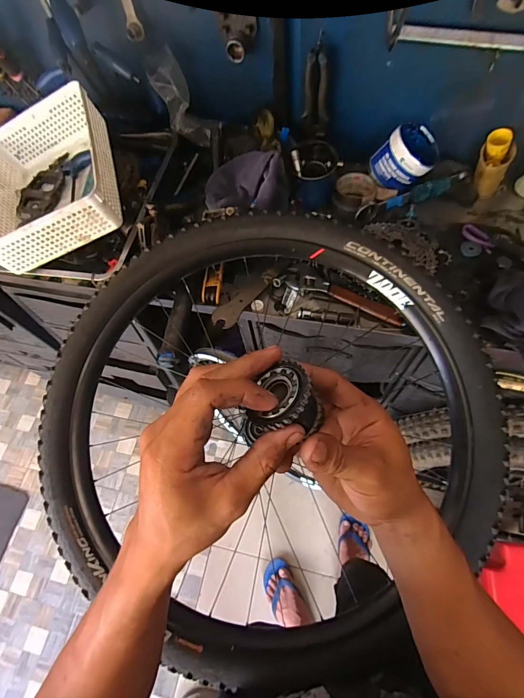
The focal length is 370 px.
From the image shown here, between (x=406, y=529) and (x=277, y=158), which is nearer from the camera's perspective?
(x=406, y=529)

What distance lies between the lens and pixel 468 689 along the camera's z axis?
0.299 meters

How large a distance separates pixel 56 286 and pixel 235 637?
0.728 m

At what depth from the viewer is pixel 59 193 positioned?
2.333ft

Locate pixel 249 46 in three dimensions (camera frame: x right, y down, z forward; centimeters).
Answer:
(-2.2, -53.9, 66.1)

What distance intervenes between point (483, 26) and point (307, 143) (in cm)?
31.3

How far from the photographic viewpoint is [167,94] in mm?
731

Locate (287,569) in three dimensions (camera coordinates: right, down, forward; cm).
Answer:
(8.8, 74.8, 125.7)

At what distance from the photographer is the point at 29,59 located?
0.762 m

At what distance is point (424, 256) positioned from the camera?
0.706m

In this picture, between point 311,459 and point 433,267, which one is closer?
point 311,459

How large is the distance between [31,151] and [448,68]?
818mm

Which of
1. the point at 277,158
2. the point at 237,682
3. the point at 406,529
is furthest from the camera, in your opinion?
the point at 277,158

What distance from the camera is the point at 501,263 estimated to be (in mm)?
677

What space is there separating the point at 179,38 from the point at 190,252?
40.1cm

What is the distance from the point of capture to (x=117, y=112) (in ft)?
2.605

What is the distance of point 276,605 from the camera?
1169 millimetres

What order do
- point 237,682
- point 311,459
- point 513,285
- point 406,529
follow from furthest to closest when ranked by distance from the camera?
point 513,285 → point 237,682 → point 406,529 → point 311,459

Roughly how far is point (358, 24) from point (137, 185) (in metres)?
0.489

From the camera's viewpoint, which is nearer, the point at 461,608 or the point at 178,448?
the point at 178,448

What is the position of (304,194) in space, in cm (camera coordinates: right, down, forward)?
(8.7, -31.9, 76.8)

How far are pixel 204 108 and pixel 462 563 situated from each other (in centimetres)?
86.5

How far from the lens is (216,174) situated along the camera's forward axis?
0.746m
